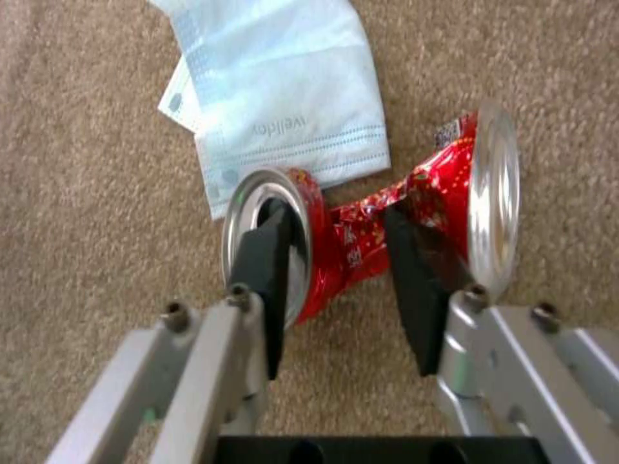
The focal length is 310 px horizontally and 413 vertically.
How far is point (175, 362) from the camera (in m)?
0.075
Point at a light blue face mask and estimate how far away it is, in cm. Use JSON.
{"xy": [282, 73], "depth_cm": 14.7}
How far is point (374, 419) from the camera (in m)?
0.137
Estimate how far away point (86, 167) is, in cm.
18.4
